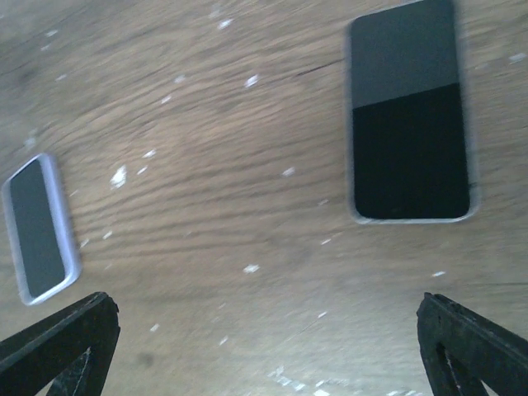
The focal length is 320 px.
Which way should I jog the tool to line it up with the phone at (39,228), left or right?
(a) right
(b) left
(b)
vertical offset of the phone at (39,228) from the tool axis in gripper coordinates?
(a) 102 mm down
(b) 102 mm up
(a)
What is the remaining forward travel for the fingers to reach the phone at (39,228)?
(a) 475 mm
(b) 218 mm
(b)
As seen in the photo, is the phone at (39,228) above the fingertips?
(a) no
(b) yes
(b)
